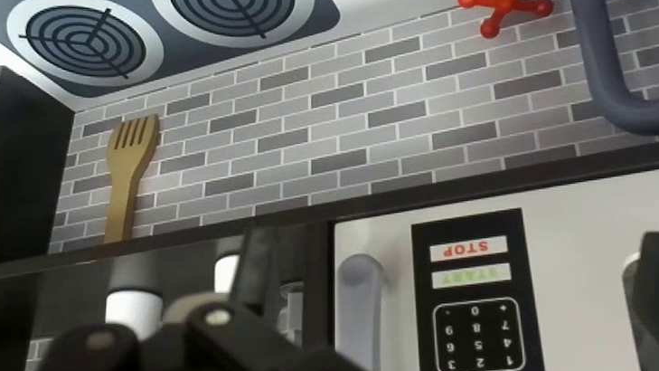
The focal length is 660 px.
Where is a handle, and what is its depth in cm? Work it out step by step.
Position in the image: (357, 312)
Edge pixels: (335, 314), (381, 314)
Apparent size = 381 - 335 = 46 px
Physical size ≈ 1.8 cm
Distance from the camera = focal length * physical size / apparent size = 660 * 1.8 / 46 = 25.8 cm
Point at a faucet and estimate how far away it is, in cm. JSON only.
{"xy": [599, 53], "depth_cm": 35.1}
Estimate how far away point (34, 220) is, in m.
0.552
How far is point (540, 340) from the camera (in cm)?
25.5
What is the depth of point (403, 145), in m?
0.454
